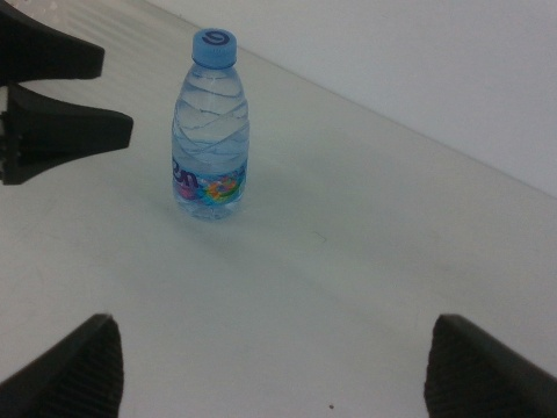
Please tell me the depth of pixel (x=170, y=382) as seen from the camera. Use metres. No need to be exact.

It's 0.37 m away.

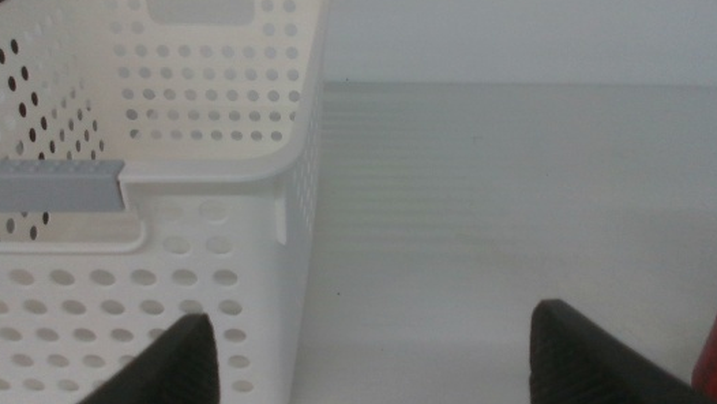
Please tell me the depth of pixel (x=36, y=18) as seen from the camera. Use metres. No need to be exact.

It's 0.37 m away.

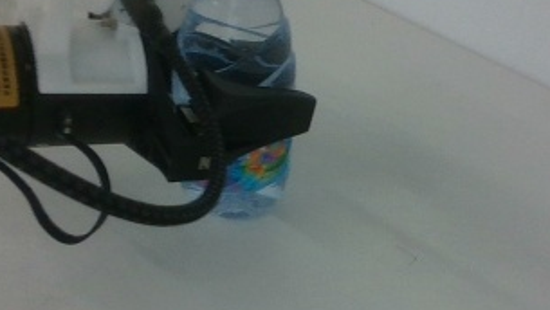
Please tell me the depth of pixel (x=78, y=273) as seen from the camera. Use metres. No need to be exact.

It's 0.46 m away.

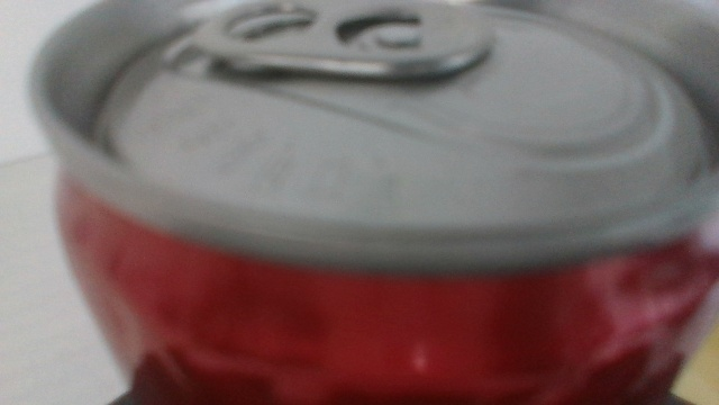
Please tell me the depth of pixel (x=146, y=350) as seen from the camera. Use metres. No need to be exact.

It's 0.24 m away.

